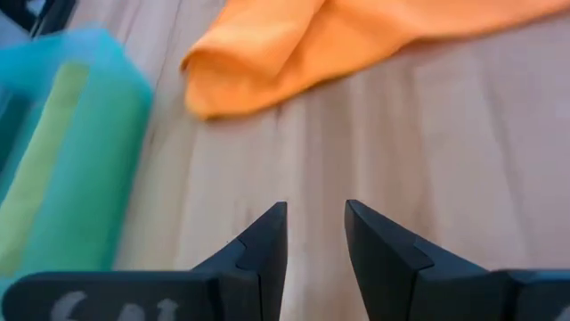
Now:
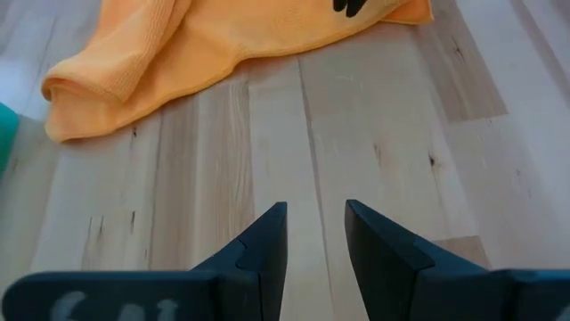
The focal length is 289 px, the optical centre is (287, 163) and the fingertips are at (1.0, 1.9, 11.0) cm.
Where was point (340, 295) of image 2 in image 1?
out of view
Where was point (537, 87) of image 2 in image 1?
out of view
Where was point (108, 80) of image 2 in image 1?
[255, 54]
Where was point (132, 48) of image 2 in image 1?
[280, 20]
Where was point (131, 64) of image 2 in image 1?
[279, 38]
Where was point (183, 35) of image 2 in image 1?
[331, 10]
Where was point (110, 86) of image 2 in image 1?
[257, 61]
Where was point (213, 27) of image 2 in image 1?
[371, 2]
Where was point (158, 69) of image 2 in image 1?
[308, 46]
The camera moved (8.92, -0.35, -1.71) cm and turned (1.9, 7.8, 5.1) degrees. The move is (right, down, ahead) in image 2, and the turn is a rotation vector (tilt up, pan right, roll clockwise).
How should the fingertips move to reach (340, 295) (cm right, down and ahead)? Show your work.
In image 1: out of view, so can't triangulate
Depth ≈ 16.8 cm
Right of the camera = (x - centre x) × depth / focal length = (340 - 287) × 16.8 / 289 = 3.1 cm
Down from the camera = (y - centre y) × depth / focal length = (295 - 163) × 16.8 / 289 = 7.7 cm
From the fingertips = (right, down, depth) - fingertips = (3.1, 7.7, 16.8) - (1.0, 1.9, 11.0) = (2.1, 5.8, 5.8) cm
Would the fingertips close on that exact spot? no
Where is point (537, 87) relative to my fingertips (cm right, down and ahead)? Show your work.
In image 1: out of view, so can't triangulate
Depth ≈ 19.5 cm
Right of the camera ≈ 17.1 cm
Down from the camera ≈ -5.2 cm
From the fingertips = (right, down, depth) - fingertips = (17.1, -5.2, 19.5) - (1.0, 1.9, 11.0) = (16.1, -7.1, 8.5) cm
Would the fingertips close on that exact spot? no
